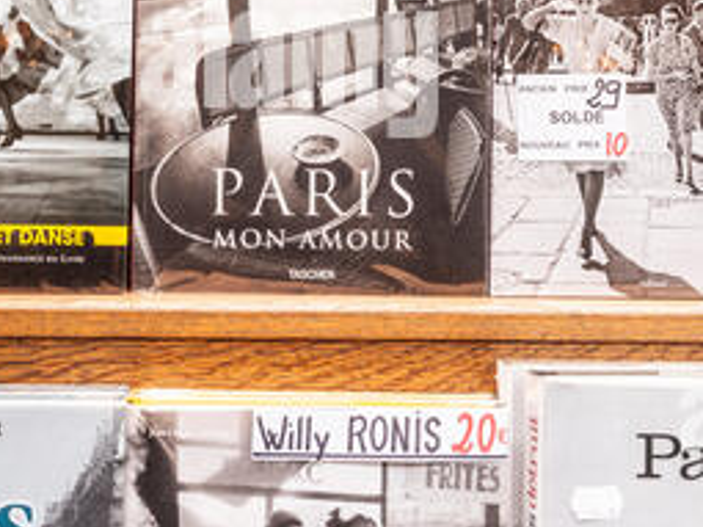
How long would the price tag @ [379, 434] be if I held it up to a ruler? 154 millimeters
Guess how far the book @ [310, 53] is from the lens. 1162 millimeters
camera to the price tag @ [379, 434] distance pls 1132 millimeters
